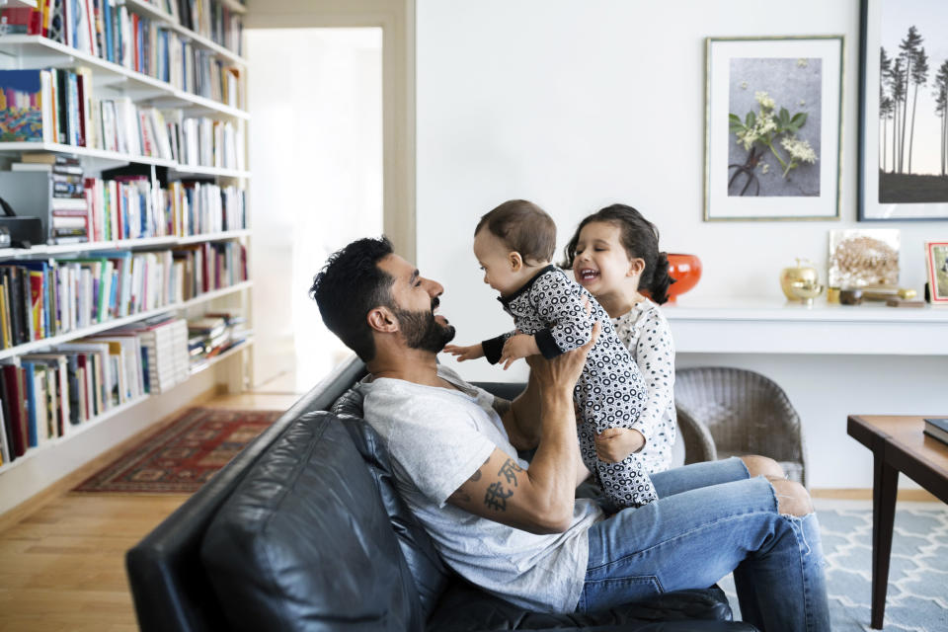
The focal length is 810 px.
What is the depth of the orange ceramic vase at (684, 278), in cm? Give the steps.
Opposite edges: (673, 253), (673, 302)
Actual size ≈ 18.6 cm
Apparent size = 302 − 253 = 49 px
Depth = focal length × actual size ÷ apparent size = 810 × 18.6 ÷ 49 = 307.5 cm
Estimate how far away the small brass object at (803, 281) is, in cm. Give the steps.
Opposite edges: (799, 258), (799, 304)
Actual size ≈ 17.3 cm
Apparent size = 304 − 258 = 46 px
Depth = focal length × actual size ÷ apparent size = 810 × 17.3 ÷ 46 = 304.6 cm
